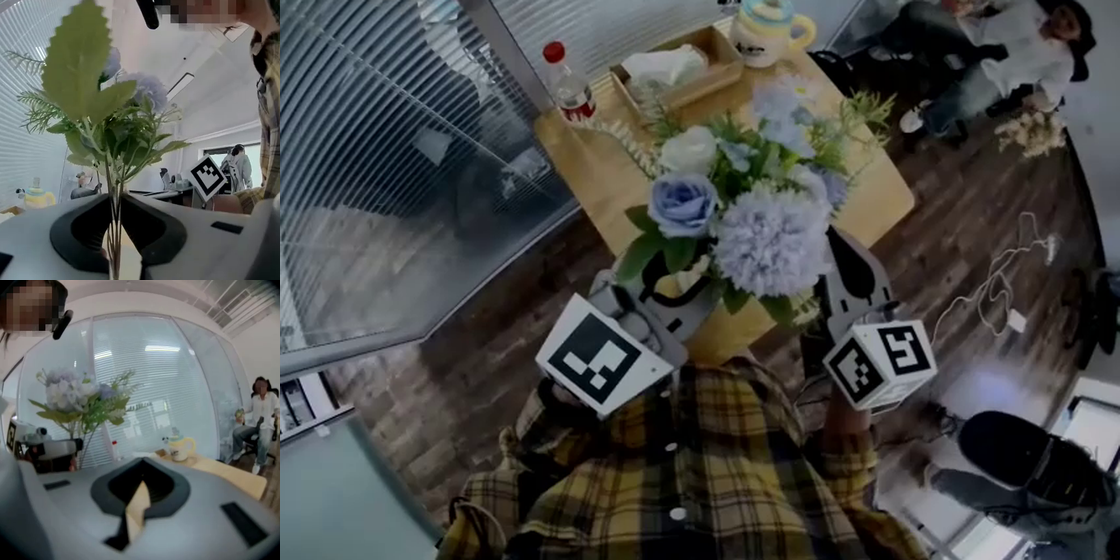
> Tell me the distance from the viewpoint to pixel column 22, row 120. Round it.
Close to 0.3 metres.
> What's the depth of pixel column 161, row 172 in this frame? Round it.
Estimated at 3.3 metres.
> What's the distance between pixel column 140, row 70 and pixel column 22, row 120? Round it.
Approximately 3.0 metres.
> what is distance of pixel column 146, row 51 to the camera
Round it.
Approximately 2.0 metres.
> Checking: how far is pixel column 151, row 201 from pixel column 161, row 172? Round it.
approx 3.4 metres
